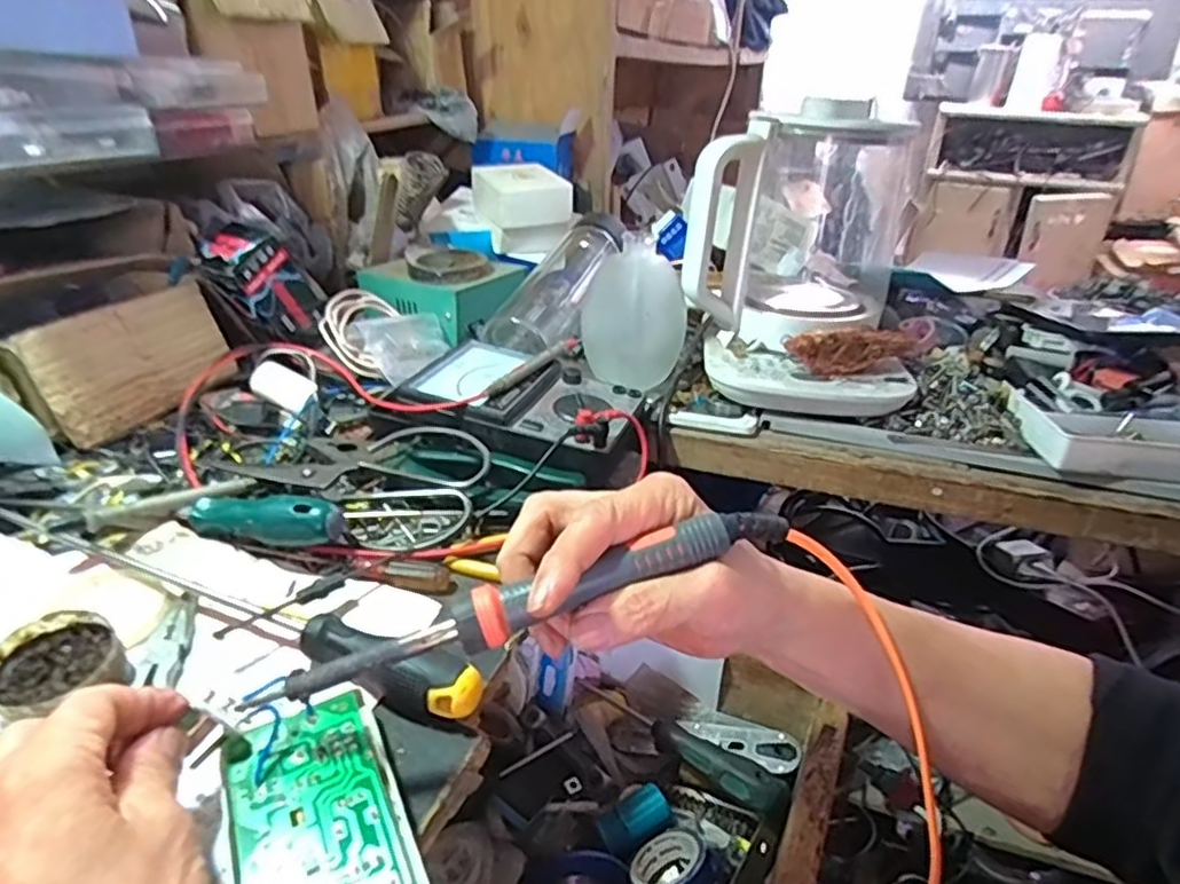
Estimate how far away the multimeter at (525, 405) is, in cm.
55.9
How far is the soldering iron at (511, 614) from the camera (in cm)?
30.2
